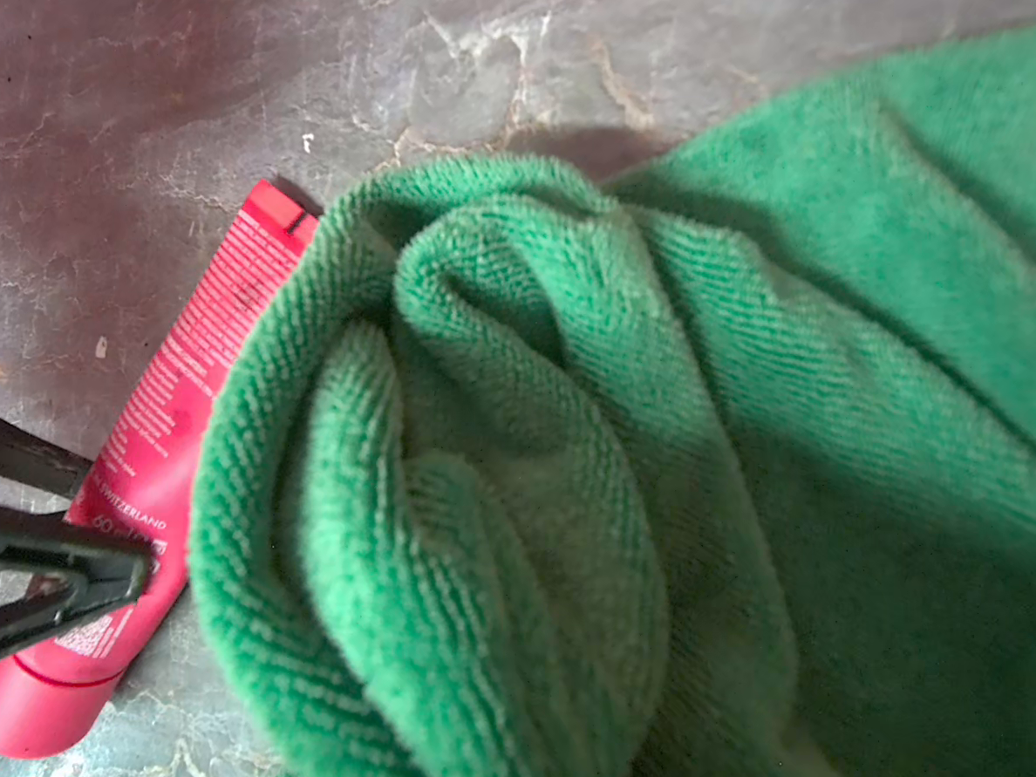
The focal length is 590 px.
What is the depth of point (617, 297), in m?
0.086
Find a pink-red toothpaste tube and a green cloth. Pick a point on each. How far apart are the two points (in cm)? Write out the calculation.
Pink-red toothpaste tube: at (45, 691), depth ~ 15.6 cm
Green cloth: at (778, 503), depth ~ 8.9 cm
Offset across the image ~ 17.8 cm
Depth offset = 15.6 - 8.9 = 6.7 cm
Total distance = sqrt(offset across the image**2 + depth offset**2) = sqrt(17.8**2 + 6.7**2) = 19.0 cm
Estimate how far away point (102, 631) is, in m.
0.155
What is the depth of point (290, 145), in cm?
16.9
